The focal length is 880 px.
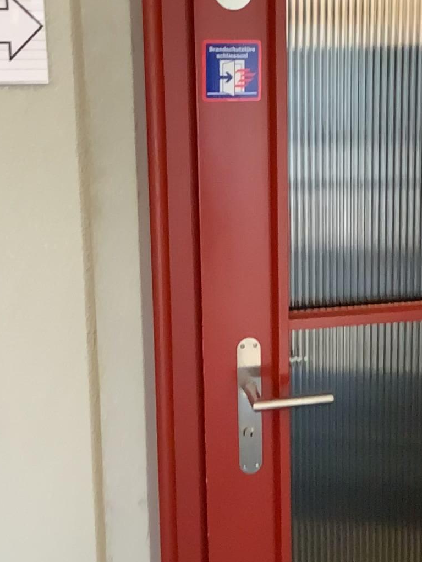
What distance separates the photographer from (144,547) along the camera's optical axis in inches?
56.5

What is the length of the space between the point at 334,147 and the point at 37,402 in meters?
3.15

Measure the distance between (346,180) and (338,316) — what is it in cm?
278

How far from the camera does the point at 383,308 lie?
1495 millimetres

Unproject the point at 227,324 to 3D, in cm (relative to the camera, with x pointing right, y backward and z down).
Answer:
(3, -143, 7)

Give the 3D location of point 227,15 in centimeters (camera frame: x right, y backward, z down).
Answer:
(2, -130, -40)

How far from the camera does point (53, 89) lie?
4.05ft

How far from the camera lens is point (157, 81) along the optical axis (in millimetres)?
1313

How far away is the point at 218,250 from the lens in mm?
1397

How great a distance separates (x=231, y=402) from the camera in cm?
146

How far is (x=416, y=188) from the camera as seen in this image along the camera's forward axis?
4121 millimetres

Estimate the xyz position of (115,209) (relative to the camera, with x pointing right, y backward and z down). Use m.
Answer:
(-0.14, -1.25, -0.10)

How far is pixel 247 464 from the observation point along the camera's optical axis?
1.49m

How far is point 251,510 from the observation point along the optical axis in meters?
1.52
